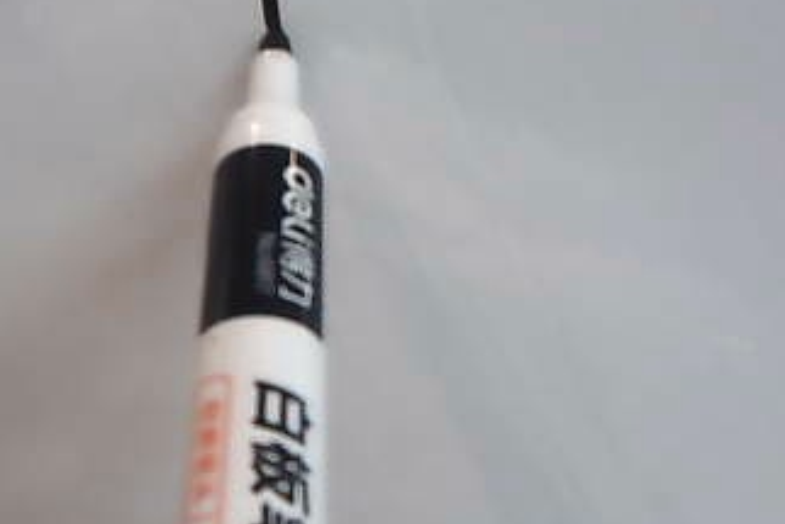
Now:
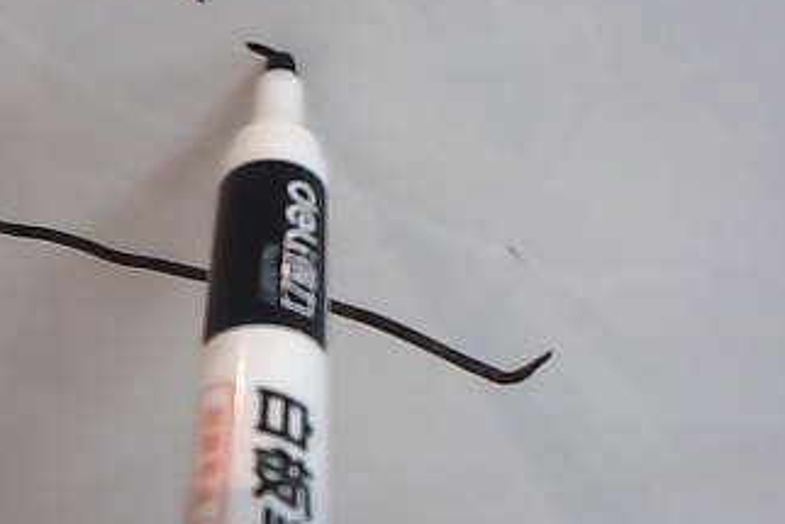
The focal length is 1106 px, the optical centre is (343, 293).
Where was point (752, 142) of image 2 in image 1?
out of view
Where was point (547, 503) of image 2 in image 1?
out of view
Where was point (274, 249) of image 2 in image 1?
moved
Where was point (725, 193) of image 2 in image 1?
out of view
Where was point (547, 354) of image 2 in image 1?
out of view
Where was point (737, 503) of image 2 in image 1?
out of view
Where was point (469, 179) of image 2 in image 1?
out of view
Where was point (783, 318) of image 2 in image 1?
out of view
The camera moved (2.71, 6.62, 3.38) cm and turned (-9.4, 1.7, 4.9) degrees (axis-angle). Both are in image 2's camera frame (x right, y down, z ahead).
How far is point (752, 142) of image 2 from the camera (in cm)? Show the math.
Match in image 1: out of view, so can't triangulate
Estimated depth ≈ 15.4 cm
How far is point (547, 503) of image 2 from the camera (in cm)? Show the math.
Match in image 1: out of view, so can't triangulate
Estimated depth ≈ 20.3 cm
